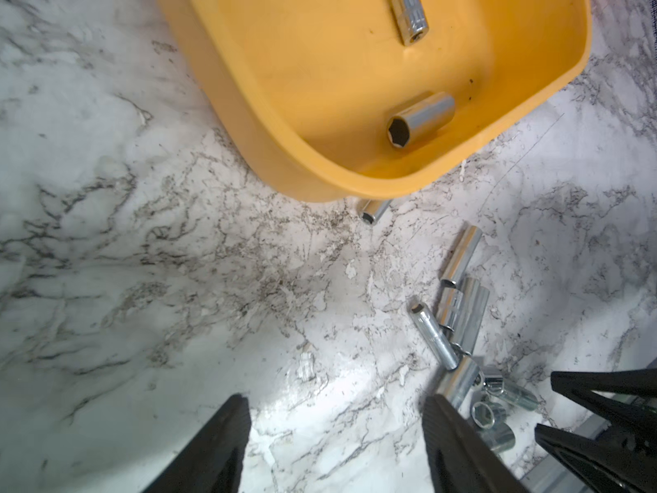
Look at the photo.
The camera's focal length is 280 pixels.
Seen from the camera, point (632,359) lies at a depth of 32.1 centimetres.
The 3D distance between the yellow storage box near (271,140) and point (216,314) comes to 8.0 centimetres.
The distance from the camera to the yellow storage box near (271,140) comes out to 7.7 centimetres.
As for point (205,221) and point (620,472), the farther away is point (620,472).
The real-world distance between point (76,457) and point (81,124) is approximately 11.6 centimetres.
Along the camera's viewing axis, point (76,457) is 9.9 centimetres out.
